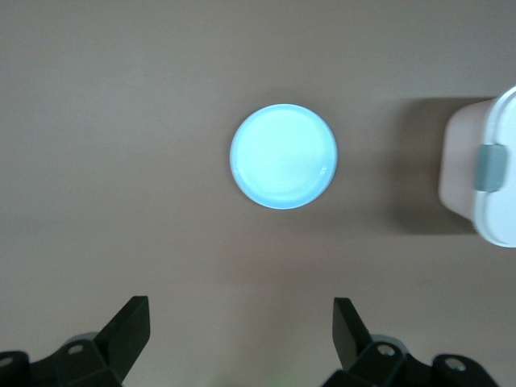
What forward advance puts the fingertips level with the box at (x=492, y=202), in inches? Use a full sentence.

The approach-axis offset between the TCP and the box at (x=492, y=202) is 11 inches.

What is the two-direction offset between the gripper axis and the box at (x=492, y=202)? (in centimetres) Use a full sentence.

The gripper should go 34 centimetres to the right and 3 centimetres up.

